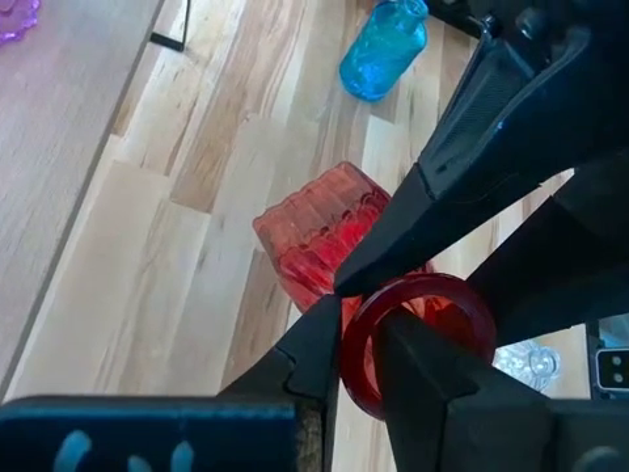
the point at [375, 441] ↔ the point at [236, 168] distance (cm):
27
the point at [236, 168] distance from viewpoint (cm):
40
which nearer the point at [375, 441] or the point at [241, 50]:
point at [375, 441]
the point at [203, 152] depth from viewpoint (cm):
39
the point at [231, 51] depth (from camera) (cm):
44
